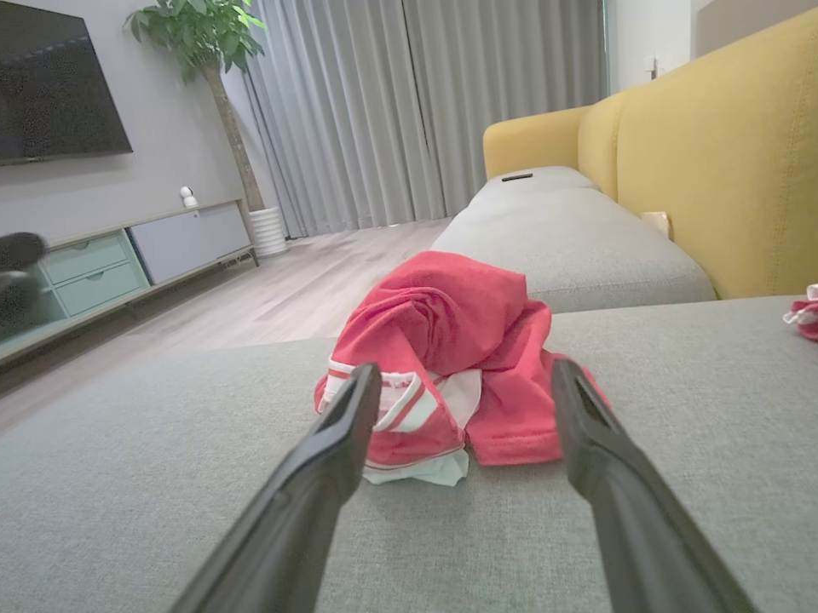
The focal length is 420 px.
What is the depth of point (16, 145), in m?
1.85
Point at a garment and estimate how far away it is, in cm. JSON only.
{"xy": [446, 324], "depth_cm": 27.1}
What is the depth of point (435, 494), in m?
0.25
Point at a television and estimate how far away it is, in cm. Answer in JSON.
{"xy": [14, 103], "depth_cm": 184.0}
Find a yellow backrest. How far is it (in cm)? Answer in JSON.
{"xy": [809, 146], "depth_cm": 49.2}
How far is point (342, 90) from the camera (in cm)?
357.9
